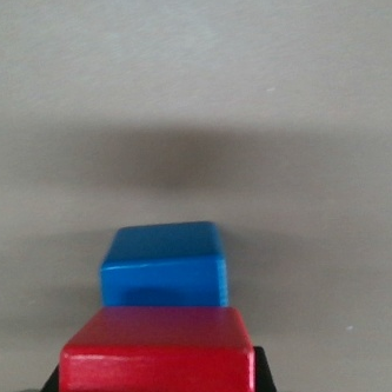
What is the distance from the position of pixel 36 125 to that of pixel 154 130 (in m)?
0.054

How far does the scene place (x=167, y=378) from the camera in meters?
0.116

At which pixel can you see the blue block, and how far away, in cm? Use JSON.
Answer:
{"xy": [164, 264], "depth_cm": 17.9}

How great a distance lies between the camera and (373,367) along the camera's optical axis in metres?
0.247

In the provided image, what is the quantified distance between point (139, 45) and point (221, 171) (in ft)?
0.226

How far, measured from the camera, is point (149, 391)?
116 millimetres

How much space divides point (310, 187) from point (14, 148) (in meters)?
0.142

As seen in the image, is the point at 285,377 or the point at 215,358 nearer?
the point at 215,358

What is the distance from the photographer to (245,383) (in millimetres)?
117

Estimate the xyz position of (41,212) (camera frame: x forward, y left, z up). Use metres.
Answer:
(0.221, 0.075, -0.008)

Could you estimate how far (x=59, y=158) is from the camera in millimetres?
216

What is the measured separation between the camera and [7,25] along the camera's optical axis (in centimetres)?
20.2

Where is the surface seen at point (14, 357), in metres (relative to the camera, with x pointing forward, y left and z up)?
(0.238, 0.096, -0.085)

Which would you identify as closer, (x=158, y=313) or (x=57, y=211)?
(x=158, y=313)

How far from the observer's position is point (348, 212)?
0.743ft

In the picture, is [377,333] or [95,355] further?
[377,333]

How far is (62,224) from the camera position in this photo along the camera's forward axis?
22.3cm

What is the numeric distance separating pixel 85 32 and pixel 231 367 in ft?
0.514
